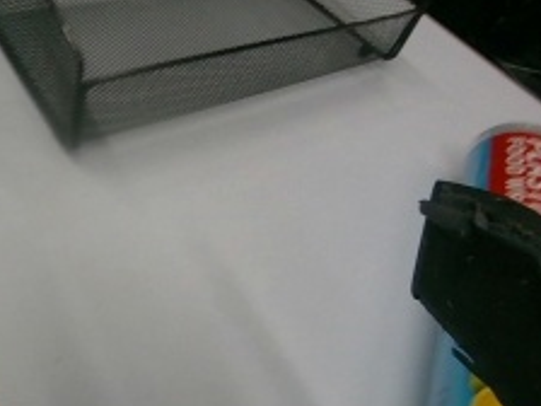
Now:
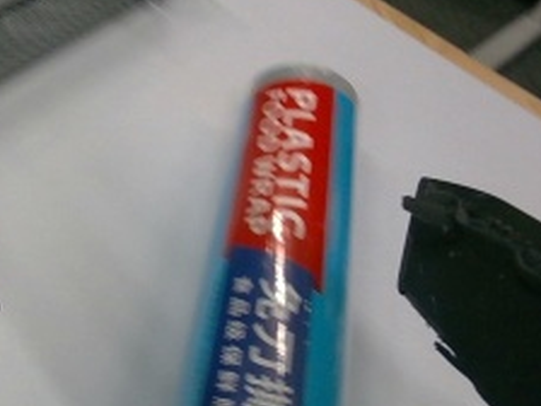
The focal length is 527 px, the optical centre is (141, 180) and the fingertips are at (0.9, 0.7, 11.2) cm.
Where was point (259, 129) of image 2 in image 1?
[503, 161]
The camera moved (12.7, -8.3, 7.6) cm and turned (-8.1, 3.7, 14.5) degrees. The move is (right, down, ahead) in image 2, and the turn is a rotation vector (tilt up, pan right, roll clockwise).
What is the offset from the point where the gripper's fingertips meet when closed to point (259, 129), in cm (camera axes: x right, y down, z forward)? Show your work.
Match in image 1: (503, 161)
Lens distortion: small
Without the rotation = (503, 161) rotated by (8.1, -3.7, -14.5) degrees = (439, 3)
Shift in x = 439 − 259 = 180 px
Pixels from centre = 439 − 141 = 298 px
Depth = (focal length × move right − pixels from centre × move ahead) ÷ shift = (527 × 12.7 − 298 × 7.6) ÷ 180 = (6692.9 − 2264.8) ÷ 180 = 4428.1 ÷ 180 = 24.6 cm
Right of the camera = (x − centre x) × depth ÷ focal length = (259 − 141) × 24.6 ÷ 527 = 5.5 cm
Down from the camera = (y − centre y) × depth ÷ focal length = (129 − 180) × 24.6 ÷ 527 = -2.4 cm
Offset = (right, down, depth) − fingertips = (5.5, -2.4, 24.6) − (0.9, 0.7, 11.2) = (4.6, -3.1, 13.4) cm
Between the fingers? no
